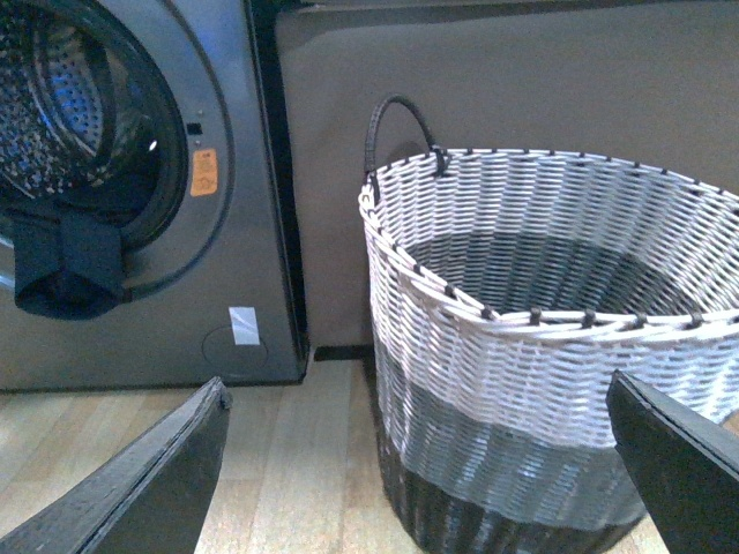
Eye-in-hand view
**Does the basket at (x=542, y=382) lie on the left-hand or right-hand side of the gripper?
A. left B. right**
B

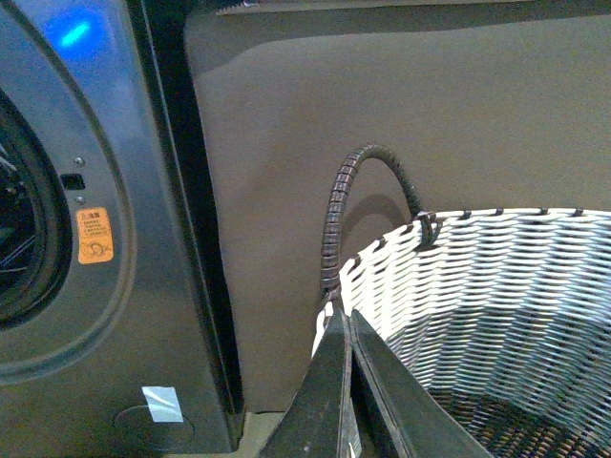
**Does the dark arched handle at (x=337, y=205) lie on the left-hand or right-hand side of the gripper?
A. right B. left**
A

